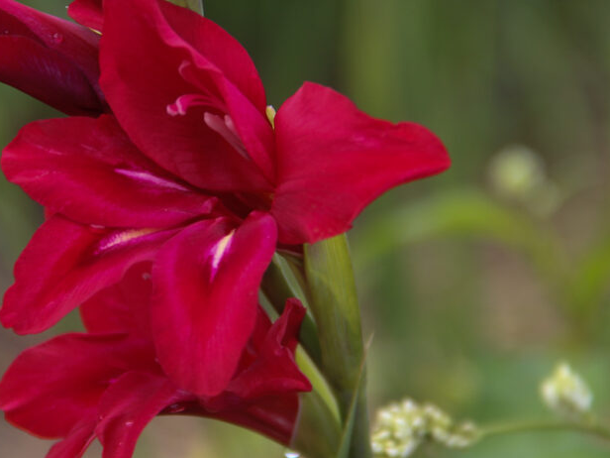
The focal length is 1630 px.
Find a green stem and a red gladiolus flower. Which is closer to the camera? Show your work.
Green stem: at (571, 427), depth ≈ 34.5 cm
Red gladiolus flower: at (188, 178), depth ≈ 28.9 cm
Compare the depths: 28.9 < 34.5
Answer: red gladiolus flower
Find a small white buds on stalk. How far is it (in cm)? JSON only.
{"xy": [400, 447], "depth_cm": 30.9}
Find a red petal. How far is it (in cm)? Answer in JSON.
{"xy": [181, 93], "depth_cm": 29.0}
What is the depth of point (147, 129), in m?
0.287
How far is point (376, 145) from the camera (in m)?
0.270
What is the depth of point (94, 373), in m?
0.304
